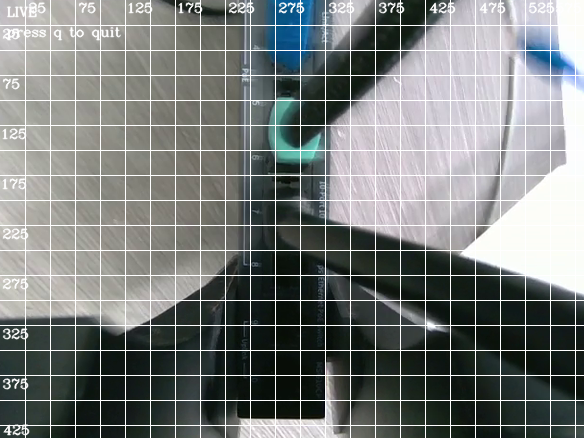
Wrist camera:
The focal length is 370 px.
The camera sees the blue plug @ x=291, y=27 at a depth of 3.7 inches.
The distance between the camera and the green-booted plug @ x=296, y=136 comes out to 3.7 inches.
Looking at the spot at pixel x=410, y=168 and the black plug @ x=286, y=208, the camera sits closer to the black plug @ x=286, y=208.
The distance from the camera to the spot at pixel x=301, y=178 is 4.3 inches.
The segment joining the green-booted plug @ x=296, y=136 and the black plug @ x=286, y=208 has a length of 0.7 inches.
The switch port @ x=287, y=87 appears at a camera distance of 4.2 inches.
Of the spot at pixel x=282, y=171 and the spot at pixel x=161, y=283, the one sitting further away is the spot at pixel x=161, y=283.
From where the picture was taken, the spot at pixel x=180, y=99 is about 6.9 inches away.
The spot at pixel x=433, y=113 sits 11.3 inches from the camera.
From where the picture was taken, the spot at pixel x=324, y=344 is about 4.4 inches away.
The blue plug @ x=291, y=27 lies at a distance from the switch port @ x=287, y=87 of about 0.7 inches.
